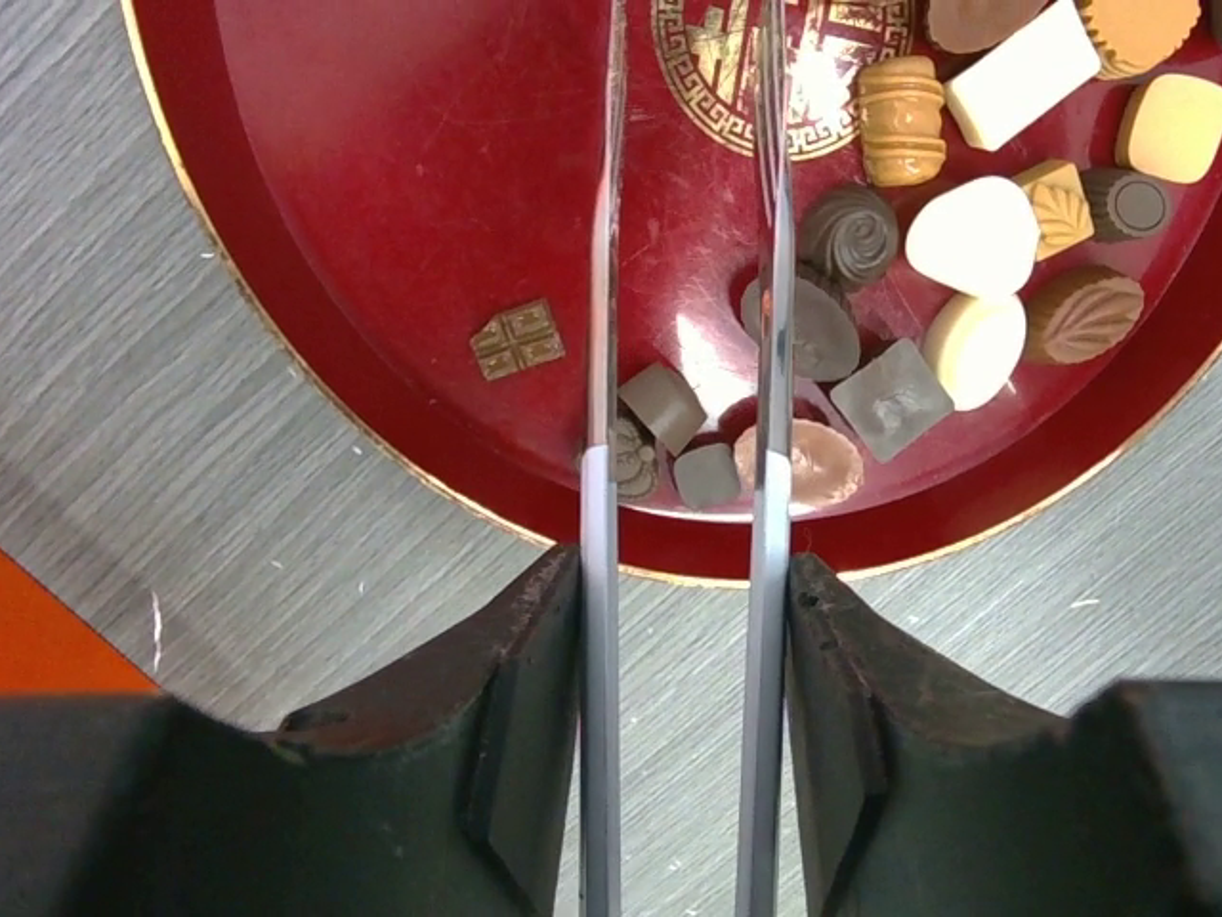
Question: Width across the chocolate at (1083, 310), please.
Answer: 3.2 cm

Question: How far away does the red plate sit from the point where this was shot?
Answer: 21.0 cm

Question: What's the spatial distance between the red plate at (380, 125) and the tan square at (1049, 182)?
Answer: 17.6 cm

